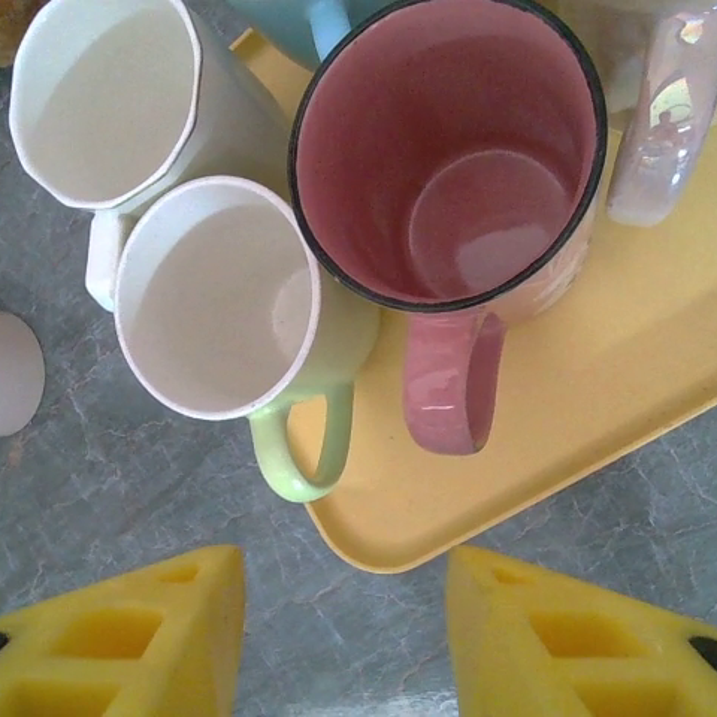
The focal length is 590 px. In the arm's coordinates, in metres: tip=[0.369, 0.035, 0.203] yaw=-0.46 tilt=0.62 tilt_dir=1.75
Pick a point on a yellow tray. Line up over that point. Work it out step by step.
Yellow tray: pixel (653, 359)
Where the gripper would land: (504, 443)
Error right in the image ~ 0.061 m
Error up in the image ~ 0.038 m
Image right, in the arm's axes = (cos(yaw), sin(yaw)) = (cos(-0.46), sin(-0.46)) = (0.896, -0.444)
Image up, in the arm's axes = (-sin(yaw), cos(yaw)) = (0.444, 0.896)
Move = error right * image right + error up * image up = 0.061 * (0.896, -0.444) + 0.038 * (0.444, 0.896) = (0.072, 0.007) m
Goal = tip + move = (0.369, 0.035) + (0.072, 0.007) = (0.441, 0.042) m
Distance to move = sqrt(0.072**2 + 0.007**2) = 0.072 m
Lined up before the move (within 0.02 m)? 0.072 >= 0.02, so no
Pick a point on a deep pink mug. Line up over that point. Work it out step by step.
Deep pink mug: pixel (451, 150)
Where the gripper would land: (504, 443)
Error right in the image ~ -0.016 m
Error up in the image ~ 0.125 m
Image right, in the arm's axes = (cos(yaw), sin(yaw)) = (cos(-0.46), sin(-0.46)) = (0.896, -0.444)
Image up, in the arm's axes = (-sin(yaw), cos(yaw)) = (0.444, 0.896)
Move = error right * image right + error up * image up = -0.016 * (0.896, -0.444) + 0.125 * (0.444, 0.896) = (0.041, 0.119) m
Goal = tip + move = (0.369, 0.035) + (0.041, 0.119) = (0.410, 0.154) m
Distance to move = sqrt(0.041**2 + 0.119**2) = 0.126 m
Lined up before the move (within 0.02 m)? 0.126 >= 0.02, so no
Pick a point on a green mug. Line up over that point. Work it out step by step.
Green mug: pixel (220, 299)
Where the gripper would land: (504, 443)
Error right in the image ~ -0.113 m
Error up in the image ~ 0.063 m
Image right, in the arm's axes = (cos(yaw), sin(yaw)) = (cos(-0.46), sin(-0.46)) = (0.896, -0.444)
Image up, in the arm's axes = (-sin(yaw), cos(yaw)) = (0.444, 0.896)
Move = error right * image right + error up * image up = -0.113 * (0.896, -0.444) + 0.063 * (0.444, 0.896) = (-0.073, 0.107) m
Goal = tip + move = (0.369, 0.035) + (-0.073, 0.107) = (0.296, 0.142) m
Distance to move = sqrt((-0.073)**2 + 0.107**2) = 0.130 m
Lined up before the move (within 0.02 m)? 0.130 >= 0.02, so no
